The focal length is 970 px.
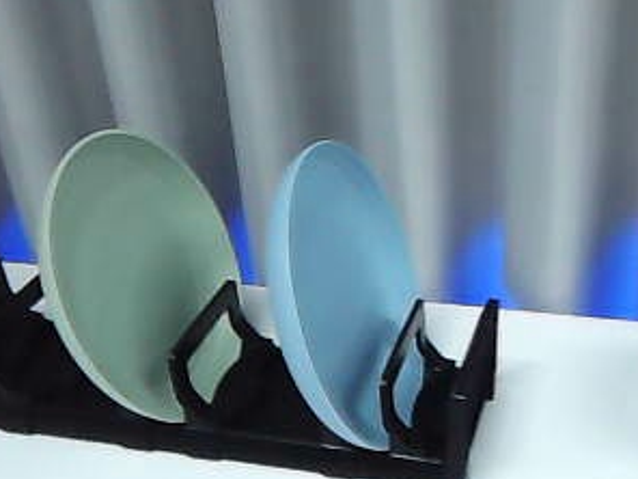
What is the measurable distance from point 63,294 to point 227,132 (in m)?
0.261

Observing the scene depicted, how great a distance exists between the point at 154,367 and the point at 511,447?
244mm

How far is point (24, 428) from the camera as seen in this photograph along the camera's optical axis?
0.677m

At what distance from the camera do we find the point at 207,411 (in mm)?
640

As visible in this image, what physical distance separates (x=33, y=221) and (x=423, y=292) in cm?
34.4

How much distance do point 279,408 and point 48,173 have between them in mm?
314

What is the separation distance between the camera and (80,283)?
2.008ft

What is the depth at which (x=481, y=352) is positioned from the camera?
0.602 m

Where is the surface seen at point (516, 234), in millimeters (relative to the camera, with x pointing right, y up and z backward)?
(155, 5, -759)

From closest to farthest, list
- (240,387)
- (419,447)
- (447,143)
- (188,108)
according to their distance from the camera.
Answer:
(419,447) < (240,387) < (447,143) < (188,108)

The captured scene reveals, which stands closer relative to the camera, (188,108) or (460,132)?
(460,132)

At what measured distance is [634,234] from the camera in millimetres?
754

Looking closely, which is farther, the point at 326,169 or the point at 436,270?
the point at 436,270

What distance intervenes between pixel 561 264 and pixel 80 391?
0.370 m

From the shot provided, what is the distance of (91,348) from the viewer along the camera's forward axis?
0.594 meters

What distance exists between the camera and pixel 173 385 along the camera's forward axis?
626 millimetres

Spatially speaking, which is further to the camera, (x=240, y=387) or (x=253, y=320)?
(x=253, y=320)

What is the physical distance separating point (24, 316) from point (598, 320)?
1.454 feet

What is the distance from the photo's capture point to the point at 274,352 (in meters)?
0.712

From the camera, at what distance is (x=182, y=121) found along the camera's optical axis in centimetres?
79.2

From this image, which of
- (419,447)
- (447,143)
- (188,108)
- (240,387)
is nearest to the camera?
(419,447)

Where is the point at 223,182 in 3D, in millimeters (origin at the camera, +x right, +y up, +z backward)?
(-78, 46, -821)

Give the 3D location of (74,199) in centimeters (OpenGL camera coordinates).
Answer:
(-15.0, 2.4, -62.3)
